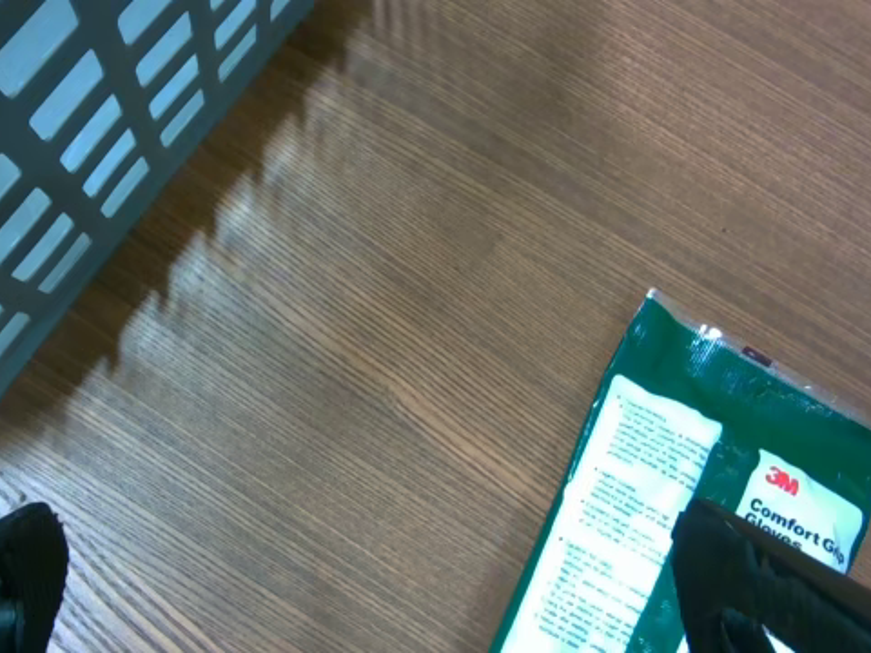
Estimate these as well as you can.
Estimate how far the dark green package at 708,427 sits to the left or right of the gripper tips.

Right by 6.0 in

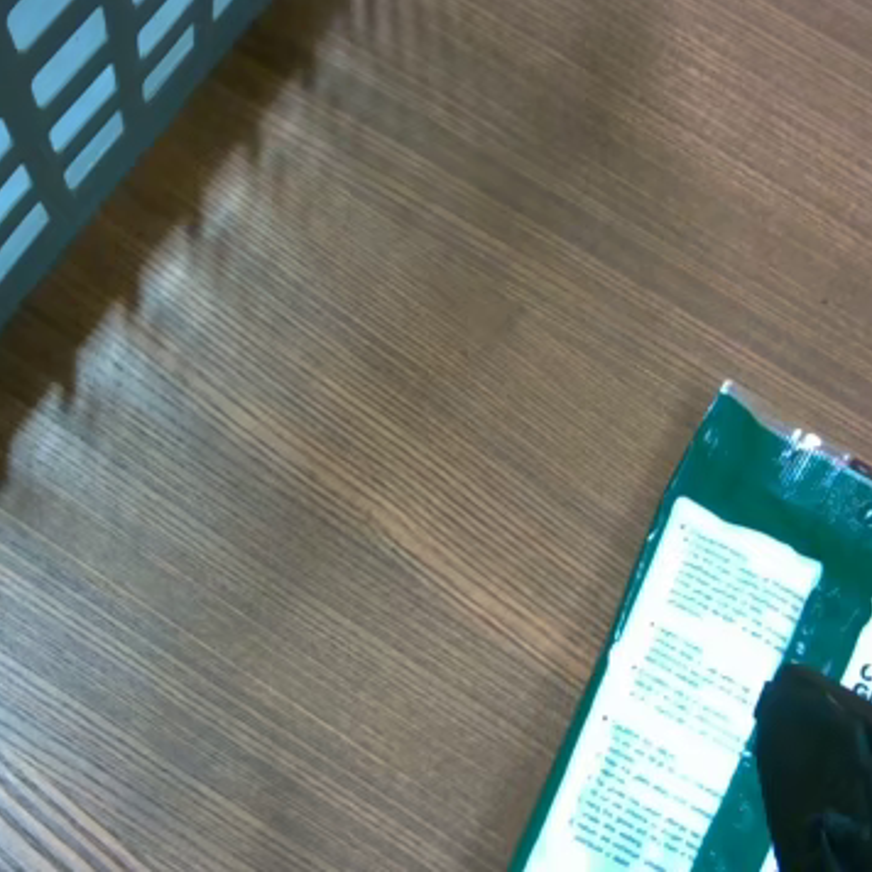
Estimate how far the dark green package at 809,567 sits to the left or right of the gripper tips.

Right by 6.1 in

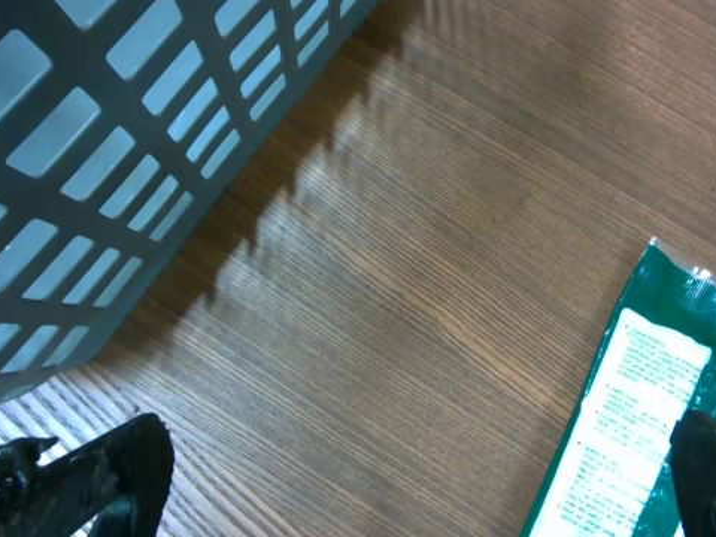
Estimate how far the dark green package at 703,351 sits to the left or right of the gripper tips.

Right by 6.1 in

